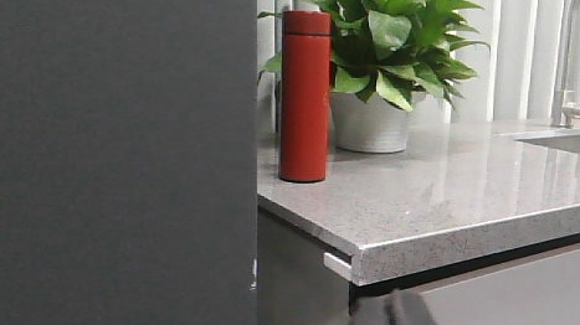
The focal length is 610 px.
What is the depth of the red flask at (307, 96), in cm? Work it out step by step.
Actual span ≈ 7.3 cm
Opposite edges: (281, 96), (330, 97)
Span in the image = √((330 - 281)² + (97 - 96)²) = 49 px
Depth = focal length × actual span / span in the image = 610 × 7.3 / 49 = 90.9 cm
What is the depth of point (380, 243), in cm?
68.6
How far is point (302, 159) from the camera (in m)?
0.934
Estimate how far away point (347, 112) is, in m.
1.194
